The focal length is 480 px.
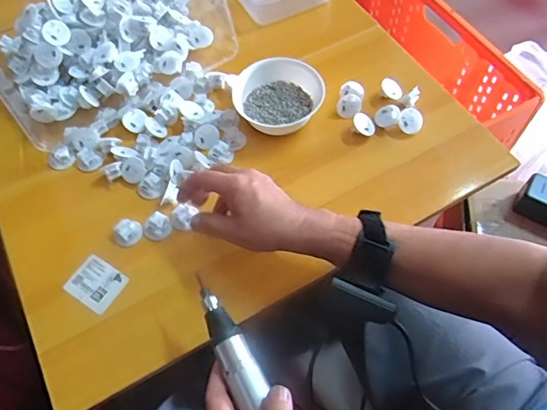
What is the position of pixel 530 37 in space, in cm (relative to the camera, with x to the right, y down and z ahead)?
(71.9, -47.0, 133.6)

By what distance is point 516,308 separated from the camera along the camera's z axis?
422 mm

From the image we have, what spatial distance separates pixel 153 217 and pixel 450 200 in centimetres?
35.5

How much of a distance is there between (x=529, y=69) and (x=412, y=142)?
0.482 meters

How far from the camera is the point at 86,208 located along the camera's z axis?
586 millimetres

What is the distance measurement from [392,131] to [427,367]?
0.290m

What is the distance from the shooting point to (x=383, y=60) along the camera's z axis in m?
0.666

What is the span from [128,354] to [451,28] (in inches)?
35.06

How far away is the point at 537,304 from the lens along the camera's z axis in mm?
413

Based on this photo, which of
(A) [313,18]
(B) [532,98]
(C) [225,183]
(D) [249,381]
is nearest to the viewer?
(D) [249,381]

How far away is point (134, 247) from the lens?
21.96 inches

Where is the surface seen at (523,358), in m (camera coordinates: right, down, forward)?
(0.290, 0.178, 0.568)

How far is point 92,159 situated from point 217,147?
160mm

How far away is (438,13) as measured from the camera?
3.301 feet

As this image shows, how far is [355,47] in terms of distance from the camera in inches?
27.50

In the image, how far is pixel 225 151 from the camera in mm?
604

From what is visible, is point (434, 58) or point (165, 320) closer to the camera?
point (165, 320)

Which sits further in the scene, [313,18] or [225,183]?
[313,18]

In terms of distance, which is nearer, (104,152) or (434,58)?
(104,152)

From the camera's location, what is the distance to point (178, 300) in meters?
0.531

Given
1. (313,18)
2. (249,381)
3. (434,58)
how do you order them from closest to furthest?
1. (249,381)
2. (313,18)
3. (434,58)

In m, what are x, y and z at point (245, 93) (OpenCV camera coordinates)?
(-0.037, -0.149, 0.636)

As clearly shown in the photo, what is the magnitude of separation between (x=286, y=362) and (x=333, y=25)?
0.625m
